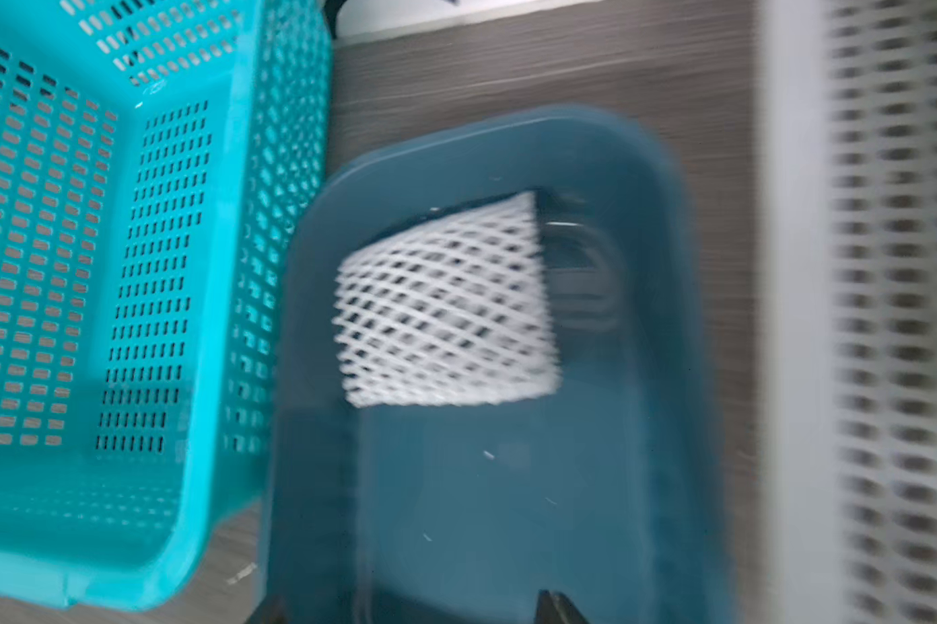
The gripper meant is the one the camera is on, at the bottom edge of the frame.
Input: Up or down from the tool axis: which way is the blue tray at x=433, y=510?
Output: It's down.
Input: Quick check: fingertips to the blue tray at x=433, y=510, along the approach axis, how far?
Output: Looks like 4.2 in.
